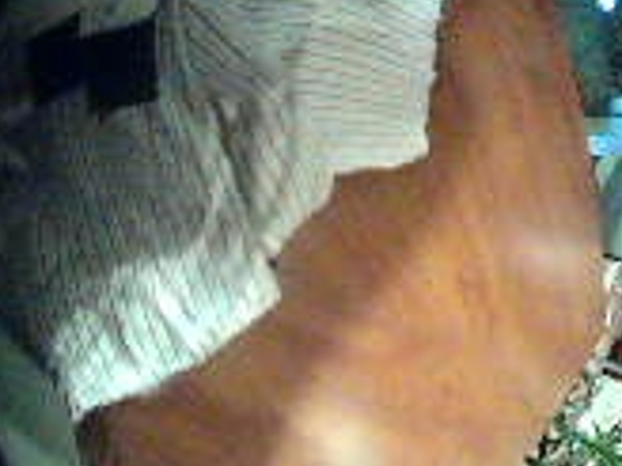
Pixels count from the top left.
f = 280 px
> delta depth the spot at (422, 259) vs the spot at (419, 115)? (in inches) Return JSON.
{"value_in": 1.4}
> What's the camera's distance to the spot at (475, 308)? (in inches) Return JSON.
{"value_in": 9.3}
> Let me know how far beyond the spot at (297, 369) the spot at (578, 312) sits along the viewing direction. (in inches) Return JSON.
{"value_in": 4.8}
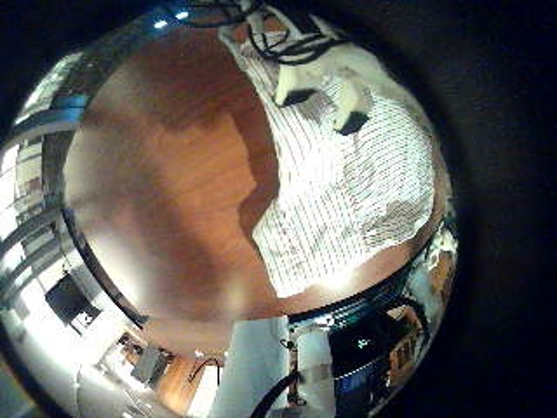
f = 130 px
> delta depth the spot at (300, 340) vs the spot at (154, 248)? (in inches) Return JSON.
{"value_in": 2.5}
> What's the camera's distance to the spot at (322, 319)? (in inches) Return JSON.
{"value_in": 10.0}
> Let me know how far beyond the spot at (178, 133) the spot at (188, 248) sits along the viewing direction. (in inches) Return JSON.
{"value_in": 2.5}
